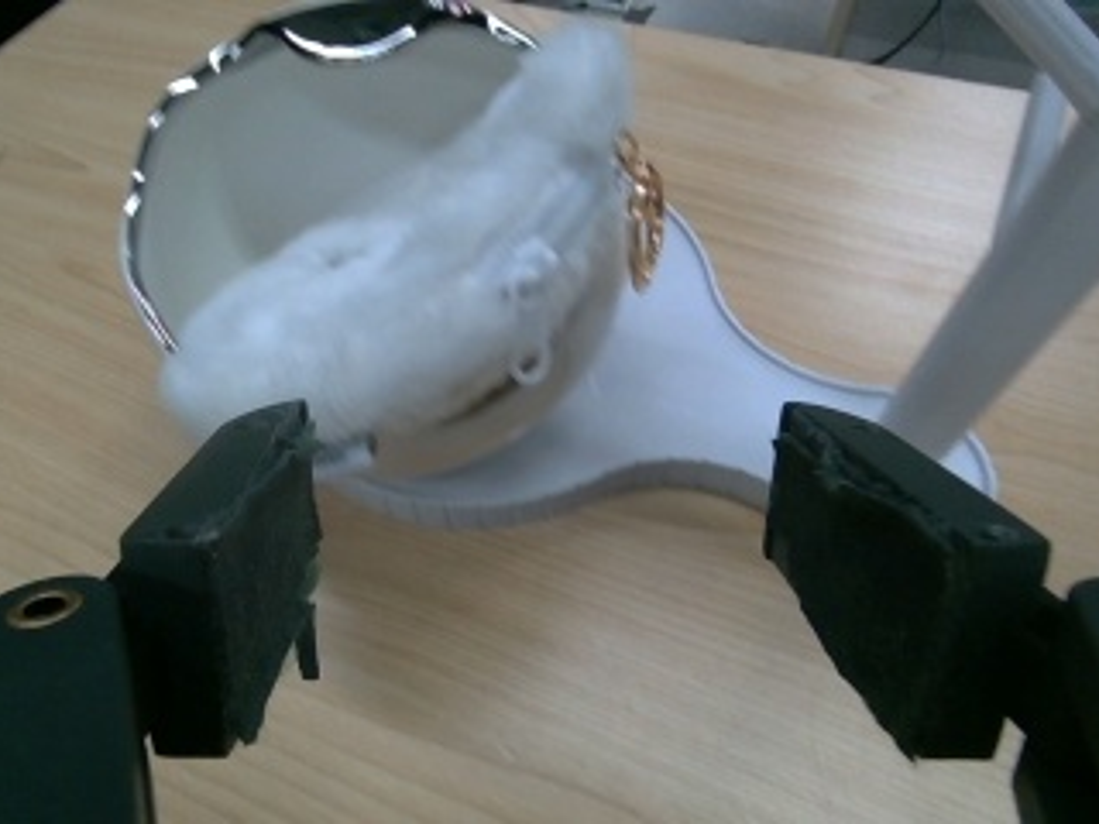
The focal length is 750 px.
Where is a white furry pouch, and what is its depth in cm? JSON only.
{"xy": [389, 235], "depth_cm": 14.6}
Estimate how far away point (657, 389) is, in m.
0.24
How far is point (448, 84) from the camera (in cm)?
20.2
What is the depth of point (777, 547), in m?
0.10
